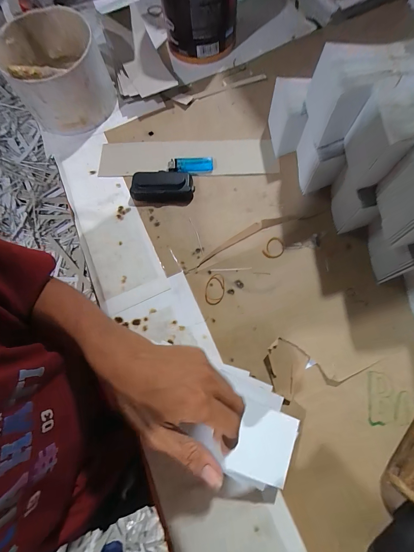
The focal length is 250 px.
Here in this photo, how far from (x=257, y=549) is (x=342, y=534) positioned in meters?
0.099

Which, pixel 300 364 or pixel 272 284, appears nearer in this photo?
pixel 300 364

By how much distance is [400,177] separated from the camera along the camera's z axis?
296 millimetres

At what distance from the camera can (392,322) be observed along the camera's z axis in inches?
14.17

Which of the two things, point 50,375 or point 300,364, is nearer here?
point 50,375

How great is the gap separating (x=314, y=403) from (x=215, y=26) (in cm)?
66.8

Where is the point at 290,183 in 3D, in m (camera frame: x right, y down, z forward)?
(0.146, -0.162, 0.438)

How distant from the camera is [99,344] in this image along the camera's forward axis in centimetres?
25.6

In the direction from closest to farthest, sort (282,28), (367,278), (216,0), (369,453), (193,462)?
(193,462) → (369,453) → (367,278) → (216,0) → (282,28)

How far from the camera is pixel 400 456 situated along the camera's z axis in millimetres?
295

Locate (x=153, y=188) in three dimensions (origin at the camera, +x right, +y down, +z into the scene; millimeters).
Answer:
(-92, -150, 429)

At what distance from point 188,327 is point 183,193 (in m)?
0.226

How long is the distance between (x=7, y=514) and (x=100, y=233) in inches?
13.63

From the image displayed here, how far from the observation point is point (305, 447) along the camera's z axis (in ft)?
1.059

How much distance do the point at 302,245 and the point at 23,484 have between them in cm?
44.0

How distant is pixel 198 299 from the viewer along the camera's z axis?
38.5 cm

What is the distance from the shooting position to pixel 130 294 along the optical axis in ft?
1.287

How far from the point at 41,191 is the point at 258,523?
57.77 inches

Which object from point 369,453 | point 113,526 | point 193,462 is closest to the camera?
point 193,462

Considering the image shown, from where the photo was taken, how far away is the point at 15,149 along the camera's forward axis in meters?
1.276

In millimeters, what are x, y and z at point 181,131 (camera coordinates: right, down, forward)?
(-48, -275, 476)

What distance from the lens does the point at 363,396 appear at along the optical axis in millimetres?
335
